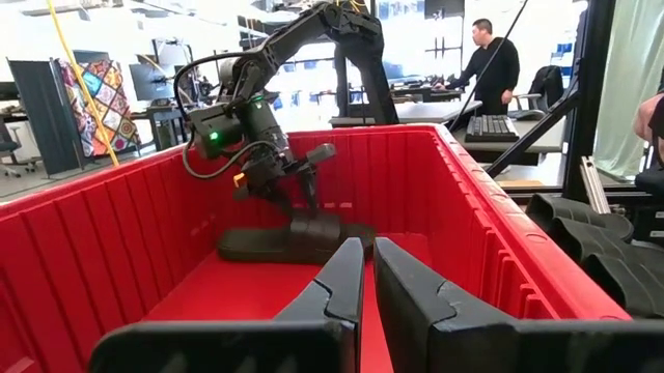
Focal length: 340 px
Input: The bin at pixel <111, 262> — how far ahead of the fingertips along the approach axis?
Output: It's 0.252 meters.
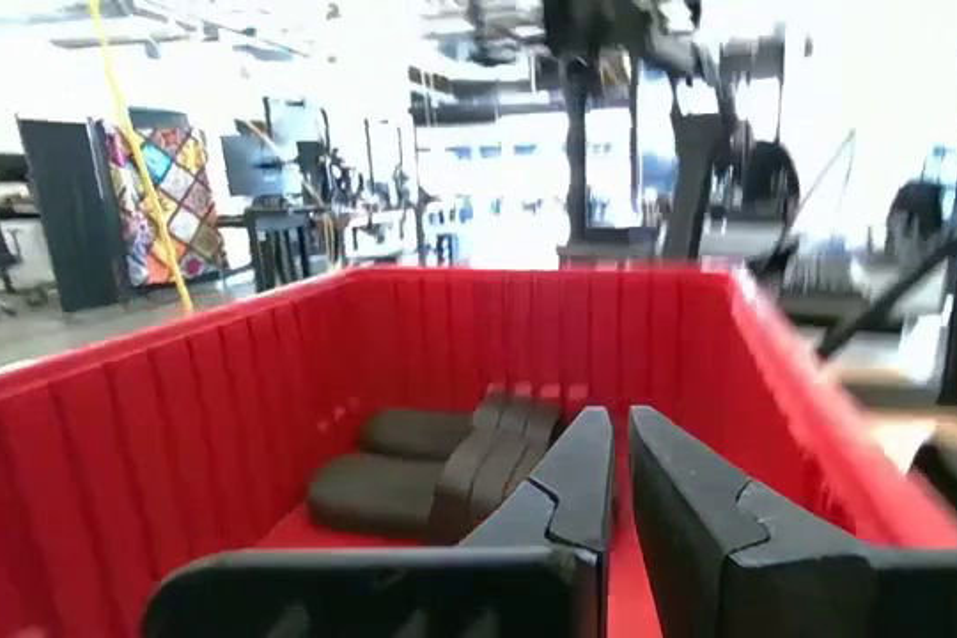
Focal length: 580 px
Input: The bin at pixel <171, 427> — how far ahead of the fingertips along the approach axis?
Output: It's 0.255 meters.
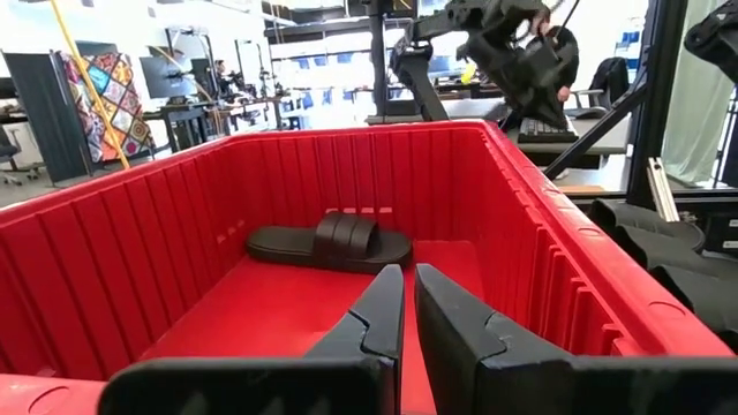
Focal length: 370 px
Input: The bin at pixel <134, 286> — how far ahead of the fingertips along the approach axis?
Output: It's 0.266 meters.
